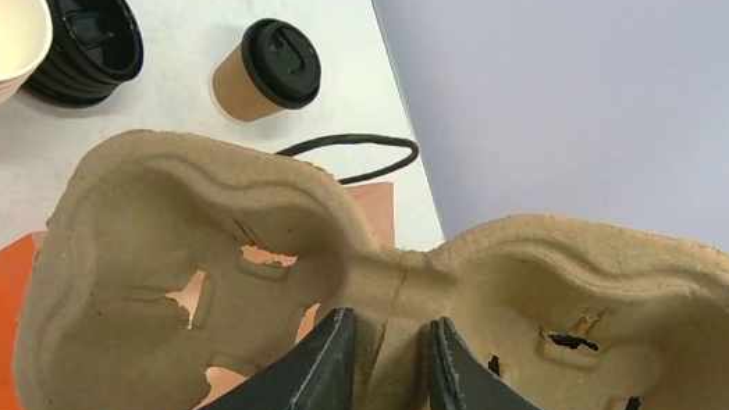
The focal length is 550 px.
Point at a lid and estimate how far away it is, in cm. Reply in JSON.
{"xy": [281, 63], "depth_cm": 51.4}
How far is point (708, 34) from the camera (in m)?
0.621
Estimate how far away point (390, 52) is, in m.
0.833
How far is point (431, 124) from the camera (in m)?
0.872
